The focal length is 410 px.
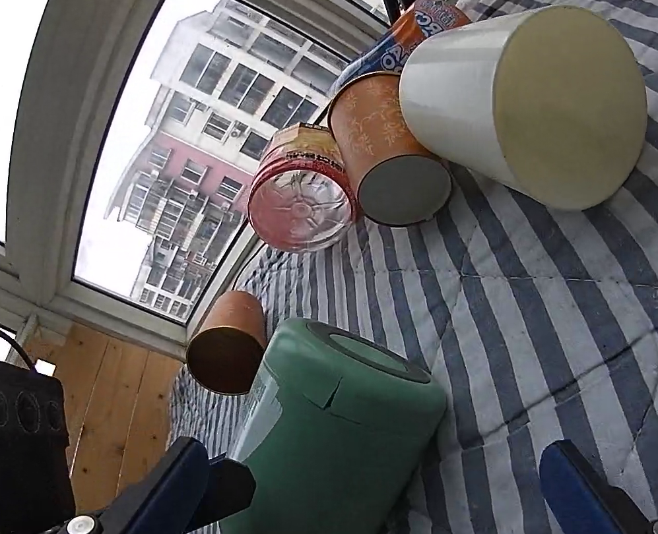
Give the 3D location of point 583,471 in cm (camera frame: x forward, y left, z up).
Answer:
(7.6, -6.2, -4.9)

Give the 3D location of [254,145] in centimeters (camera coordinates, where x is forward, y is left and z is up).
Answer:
(60.6, 11.7, 19.0)

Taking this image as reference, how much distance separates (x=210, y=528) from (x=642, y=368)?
39.0 cm

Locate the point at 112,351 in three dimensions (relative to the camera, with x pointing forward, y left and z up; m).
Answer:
(0.744, 0.452, -0.158)

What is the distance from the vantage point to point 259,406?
0.477 ft

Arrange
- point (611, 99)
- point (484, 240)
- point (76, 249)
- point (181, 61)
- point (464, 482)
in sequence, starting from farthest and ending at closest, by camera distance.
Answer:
point (76, 249)
point (181, 61)
point (484, 240)
point (464, 482)
point (611, 99)

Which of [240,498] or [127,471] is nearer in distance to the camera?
[240,498]

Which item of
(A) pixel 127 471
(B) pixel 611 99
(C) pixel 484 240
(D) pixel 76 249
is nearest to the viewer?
(B) pixel 611 99

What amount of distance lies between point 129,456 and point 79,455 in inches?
3.85

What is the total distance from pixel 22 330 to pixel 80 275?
18.0 centimetres

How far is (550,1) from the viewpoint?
21.1 cm

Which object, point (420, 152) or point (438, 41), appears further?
point (420, 152)

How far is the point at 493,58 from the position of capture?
4.04 inches

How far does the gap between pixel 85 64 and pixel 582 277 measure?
1.888 ft

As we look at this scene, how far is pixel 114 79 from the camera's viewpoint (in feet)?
1.536

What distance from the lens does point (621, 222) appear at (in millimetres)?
119

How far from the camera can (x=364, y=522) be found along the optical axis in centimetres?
13.7

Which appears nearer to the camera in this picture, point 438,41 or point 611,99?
point 611,99

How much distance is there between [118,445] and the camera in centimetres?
62.5

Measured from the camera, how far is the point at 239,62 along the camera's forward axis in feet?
1.679

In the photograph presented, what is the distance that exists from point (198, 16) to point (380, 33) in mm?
243

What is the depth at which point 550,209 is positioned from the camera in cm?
15.2

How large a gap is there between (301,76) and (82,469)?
0.726 metres
